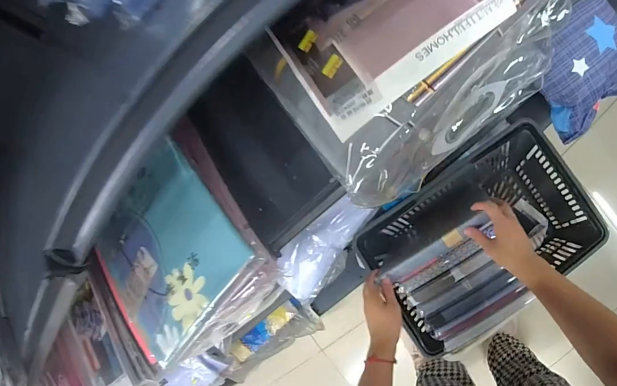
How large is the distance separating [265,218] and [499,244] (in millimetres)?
350

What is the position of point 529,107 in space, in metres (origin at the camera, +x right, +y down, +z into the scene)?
(0.666, -0.267, 0.885)

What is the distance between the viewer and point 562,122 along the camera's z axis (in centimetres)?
58.1

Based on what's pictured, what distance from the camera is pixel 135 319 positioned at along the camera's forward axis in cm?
49.3

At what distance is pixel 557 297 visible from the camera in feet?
1.123

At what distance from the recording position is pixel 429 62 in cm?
27.4

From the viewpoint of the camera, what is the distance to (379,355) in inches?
18.35

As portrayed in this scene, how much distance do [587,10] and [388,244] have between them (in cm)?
67.5

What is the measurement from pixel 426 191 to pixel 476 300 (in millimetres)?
246

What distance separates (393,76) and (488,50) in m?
0.096

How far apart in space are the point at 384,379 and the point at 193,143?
1.569ft

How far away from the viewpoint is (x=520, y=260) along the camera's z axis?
0.405 meters

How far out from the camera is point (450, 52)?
26.7cm

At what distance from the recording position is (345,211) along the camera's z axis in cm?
73.4

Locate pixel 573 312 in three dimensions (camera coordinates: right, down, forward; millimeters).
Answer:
(312, 154, 314)

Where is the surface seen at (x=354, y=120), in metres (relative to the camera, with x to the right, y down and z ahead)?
(0.041, -0.066, 0.310)

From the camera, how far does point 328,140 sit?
33.3cm
